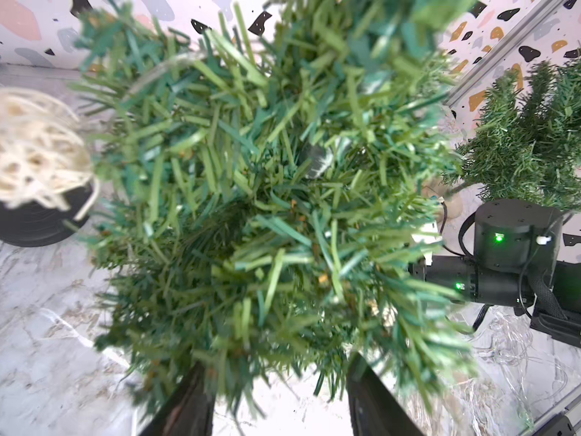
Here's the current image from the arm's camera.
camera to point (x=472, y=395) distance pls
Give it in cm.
Around 42.5 centimeters.
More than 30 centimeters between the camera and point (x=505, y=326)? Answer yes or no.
Yes.
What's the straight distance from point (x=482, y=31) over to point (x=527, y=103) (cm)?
Around 37.1 centimeters.
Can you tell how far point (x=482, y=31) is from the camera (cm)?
Around 61.0 centimeters.
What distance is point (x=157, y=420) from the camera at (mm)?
Around 59 millimeters.
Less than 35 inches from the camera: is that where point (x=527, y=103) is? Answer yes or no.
Yes.
